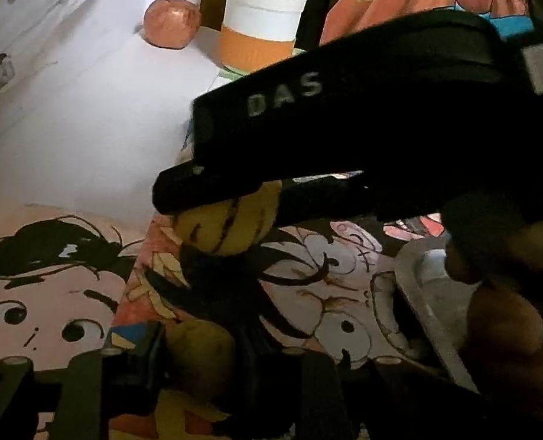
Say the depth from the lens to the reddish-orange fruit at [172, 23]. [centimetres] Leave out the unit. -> 43.8
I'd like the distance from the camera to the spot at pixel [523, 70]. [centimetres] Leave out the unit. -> 7.9
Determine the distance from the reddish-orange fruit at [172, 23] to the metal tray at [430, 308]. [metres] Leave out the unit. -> 0.389
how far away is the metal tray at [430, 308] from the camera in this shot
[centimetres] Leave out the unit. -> 22.0
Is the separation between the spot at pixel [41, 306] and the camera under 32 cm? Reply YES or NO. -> YES
